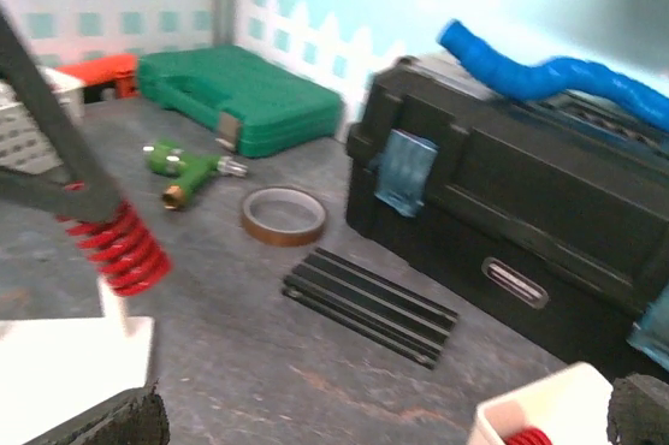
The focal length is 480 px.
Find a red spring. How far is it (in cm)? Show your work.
Position in the image: (120, 247)
Edge pixels: (103, 224), (148, 288)
Size in the image = √((148 - 103)² + (288 - 224)²) = 78 px
Physical size ≈ 3.6 cm
Depth = focal length × physical size / size in the image = 480 × 3.6 / 78 = 22.2 cm
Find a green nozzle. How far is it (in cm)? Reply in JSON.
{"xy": [169, 160], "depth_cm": 51.9}
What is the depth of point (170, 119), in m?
0.650
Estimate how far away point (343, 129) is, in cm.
73.5
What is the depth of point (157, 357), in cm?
35.4
